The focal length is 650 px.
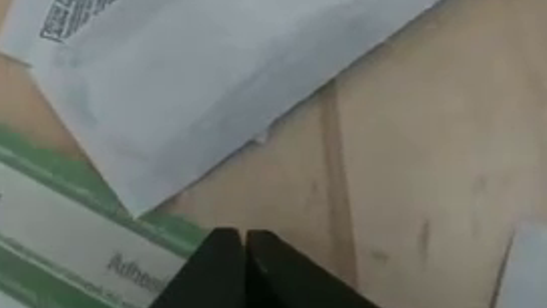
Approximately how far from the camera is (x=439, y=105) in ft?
0.359

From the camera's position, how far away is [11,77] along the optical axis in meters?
0.116

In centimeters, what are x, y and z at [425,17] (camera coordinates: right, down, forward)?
(2.5, -2.3, 11.2)

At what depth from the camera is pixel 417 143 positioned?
0.357 ft

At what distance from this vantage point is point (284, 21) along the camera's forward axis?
4.45 inches

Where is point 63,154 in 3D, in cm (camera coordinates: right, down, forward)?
(-3.7, 0.0, 11.3)

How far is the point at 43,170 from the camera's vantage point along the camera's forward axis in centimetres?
11.2

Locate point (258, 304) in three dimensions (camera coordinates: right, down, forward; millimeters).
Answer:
(-2, 21, 92)

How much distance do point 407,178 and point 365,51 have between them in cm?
2.2

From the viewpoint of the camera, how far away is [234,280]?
87 millimetres

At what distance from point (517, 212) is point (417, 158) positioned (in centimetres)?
1.7

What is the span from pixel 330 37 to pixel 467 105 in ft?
0.080

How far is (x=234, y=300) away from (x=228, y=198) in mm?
31

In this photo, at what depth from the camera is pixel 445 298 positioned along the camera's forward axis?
0.105m

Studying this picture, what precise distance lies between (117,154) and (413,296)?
0.174ft

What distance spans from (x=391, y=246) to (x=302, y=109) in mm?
26

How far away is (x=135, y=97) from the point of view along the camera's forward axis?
11.3cm

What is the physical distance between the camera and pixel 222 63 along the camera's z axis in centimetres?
11.3
